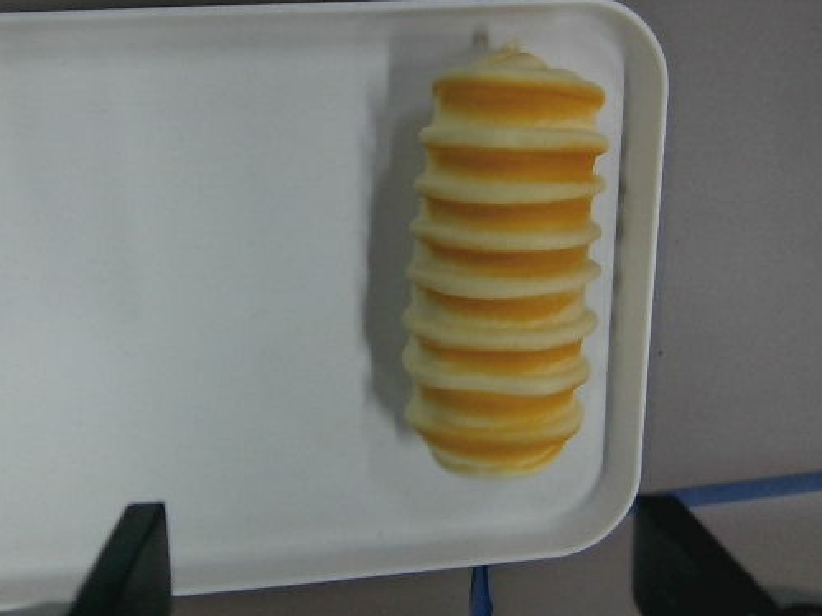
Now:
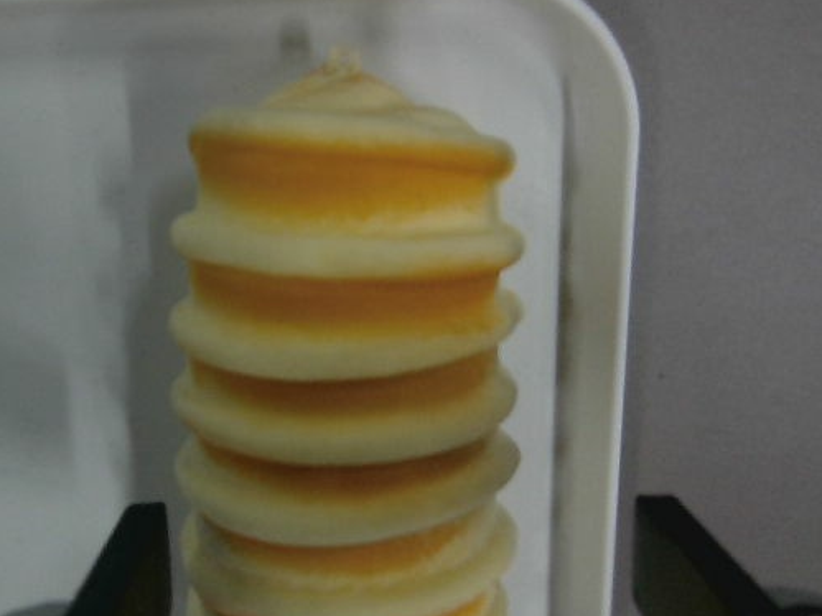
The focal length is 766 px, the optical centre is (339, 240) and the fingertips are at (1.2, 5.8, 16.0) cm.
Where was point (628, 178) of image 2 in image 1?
[661, 115]
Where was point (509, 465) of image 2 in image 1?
[596, 269]
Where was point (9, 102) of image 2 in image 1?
[326, 67]
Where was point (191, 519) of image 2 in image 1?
[416, 299]
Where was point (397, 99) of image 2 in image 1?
[545, 65]
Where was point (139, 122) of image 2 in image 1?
[393, 80]
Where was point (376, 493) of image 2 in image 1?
[531, 270]
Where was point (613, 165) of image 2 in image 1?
[652, 109]
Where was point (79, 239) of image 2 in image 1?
[357, 144]
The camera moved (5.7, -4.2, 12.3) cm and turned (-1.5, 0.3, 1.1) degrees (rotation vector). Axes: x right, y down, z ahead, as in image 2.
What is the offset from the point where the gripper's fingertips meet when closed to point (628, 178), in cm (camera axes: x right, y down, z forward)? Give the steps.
Same point in image 1: (661, 115)
Lens distortion: small
Without the rotation = (661, 115) rotated by (1.5, -0.3, -1.1) degrees = (655, 88)
Shift in y = 88 - 178 = -90 px
Pixels from centre = 88 - 240 = -152 px
Depth = (focal length * move down - pixels from centre * move ahead) / shift = (766 * (-4.2) - (-152) * 12.3) / (-90) = (-3217.2 - (-1869.6)) / (-90) = -1347.6 / (-90) = 15.0 cm
Right of the camera = (x - centre x) * depth / focal length = (628 - 339) * 15.0 / 766 = 5.7 cm
Down from the camera = (y - centre y) * depth / focal length = (178 - 240) * 15.0 / 766 = -1.2 cm
From the fingertips = (right, down, depth) - fingertips = (5.7, -1.2, 15.0) - (1.2, 5.8, 16.0) = (4.5, -7.0, -1.0) cm
Between the fingers? no
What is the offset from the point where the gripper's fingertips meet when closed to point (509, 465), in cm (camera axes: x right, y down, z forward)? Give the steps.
Same point in image 1: (596, 269)
Lens distortion: small
Without the rotation = (596, 269) rotated by (1.5, -0.3, -1.1) degrees = (592, 244)
Shift in y = 244 - 465 = -221 px
Pixels from centre = 244 - 240 = 4 px
Depth = (focal length * move down - pixels from centre * move ahead) / shift = (766 * (-4.2) - 4 * 12.3) / (-221) = (-3217.2 - 49.2) / (-221) = -3266.4 / (-221) = 14.8 cm
Right of the camera = (x - centre x) * depth / focal length = (509 - 339) * 14.8 / 766 = 3.3 cm
Down from the camera = (y - centre y) * depth / focal length = (465 - 240) * 14.8 / 766 = 4.3 cm
From the fingertips = (right, down, depth) - fingertips = (3.3, 4.3, 14.8) - (1.2, 5.8, 16.0) = (2.1, -1.5, -1.2) cm
Between the fingers? maybe
